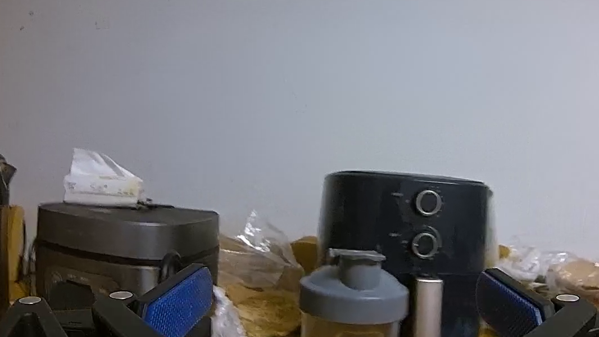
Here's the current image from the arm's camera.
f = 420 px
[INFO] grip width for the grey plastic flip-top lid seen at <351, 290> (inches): 2.3
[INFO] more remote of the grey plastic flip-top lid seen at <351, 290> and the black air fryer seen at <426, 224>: black air fryer
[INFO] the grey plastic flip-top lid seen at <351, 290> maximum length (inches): 3.5
